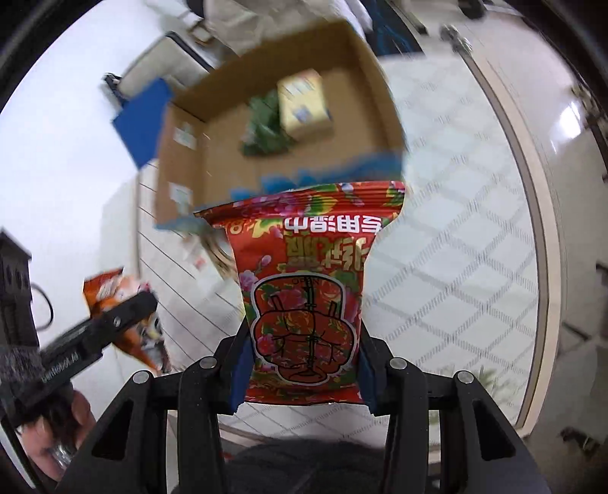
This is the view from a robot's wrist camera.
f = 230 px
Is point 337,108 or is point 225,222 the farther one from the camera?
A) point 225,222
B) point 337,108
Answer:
B
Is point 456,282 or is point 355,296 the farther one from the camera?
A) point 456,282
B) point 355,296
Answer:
A
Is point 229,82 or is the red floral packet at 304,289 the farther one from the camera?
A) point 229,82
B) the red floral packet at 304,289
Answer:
A
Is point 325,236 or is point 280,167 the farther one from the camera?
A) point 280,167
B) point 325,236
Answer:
A
